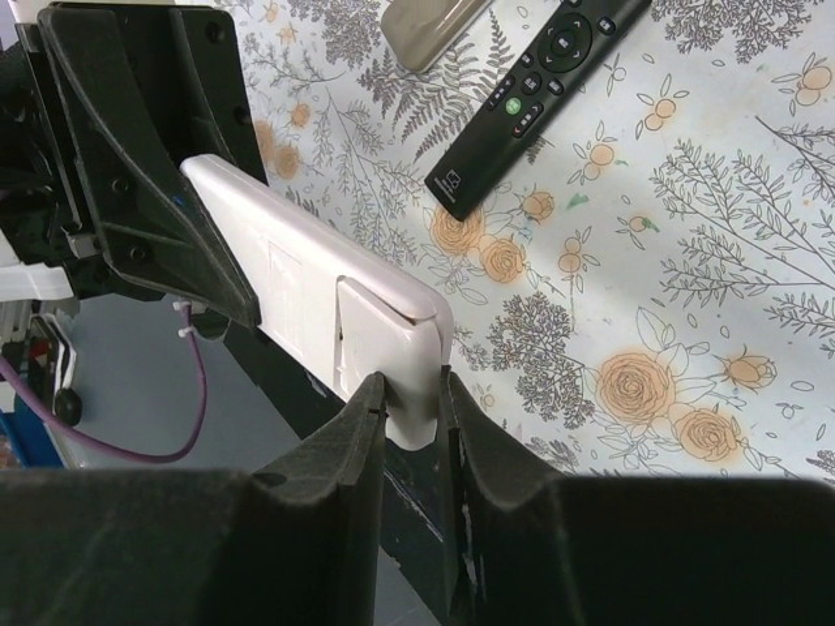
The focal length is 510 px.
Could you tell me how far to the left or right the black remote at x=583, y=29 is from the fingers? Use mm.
Roughly 86 millimeters to the right.
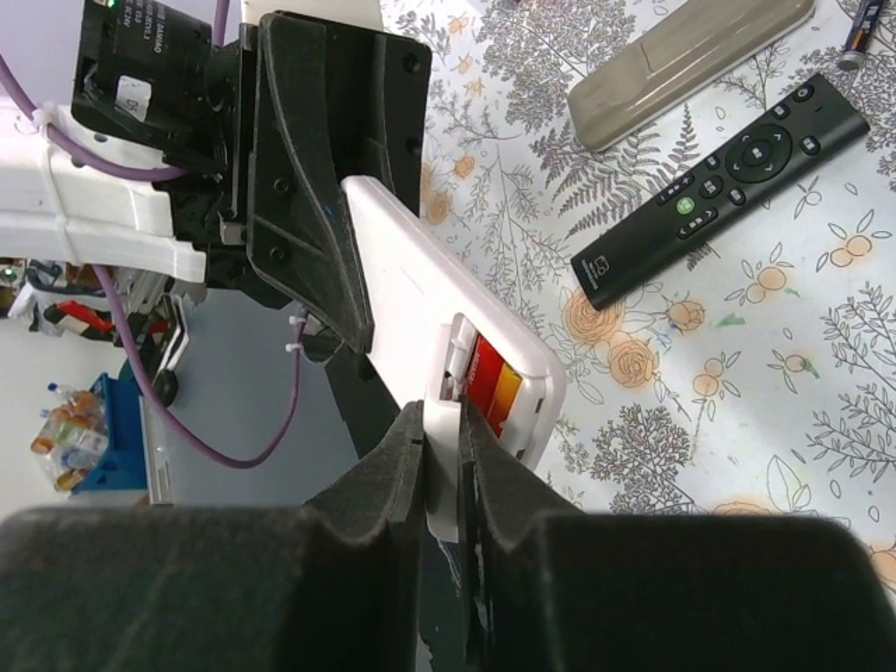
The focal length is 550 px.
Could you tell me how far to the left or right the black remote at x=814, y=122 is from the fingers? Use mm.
Roughly 171 millimeters to the right.
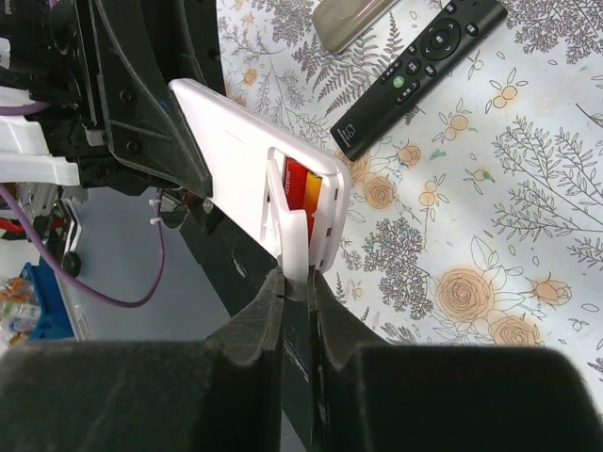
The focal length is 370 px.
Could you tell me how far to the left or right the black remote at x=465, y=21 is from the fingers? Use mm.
Roughly 116 millimeters to the right.
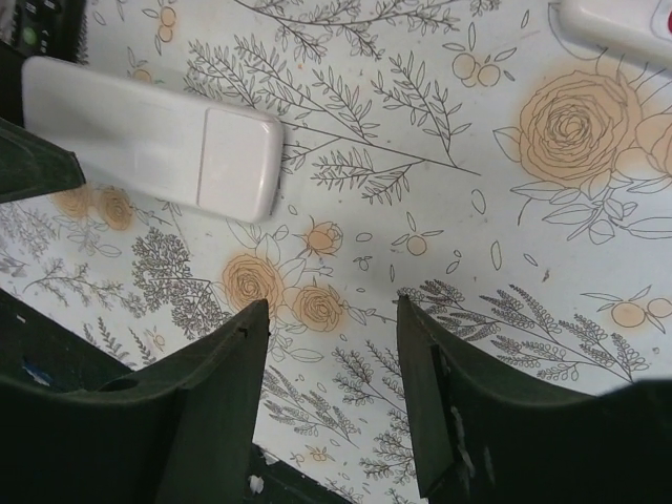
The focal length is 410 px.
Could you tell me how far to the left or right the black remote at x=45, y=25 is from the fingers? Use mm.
Roughly 156 millimeters to the left.
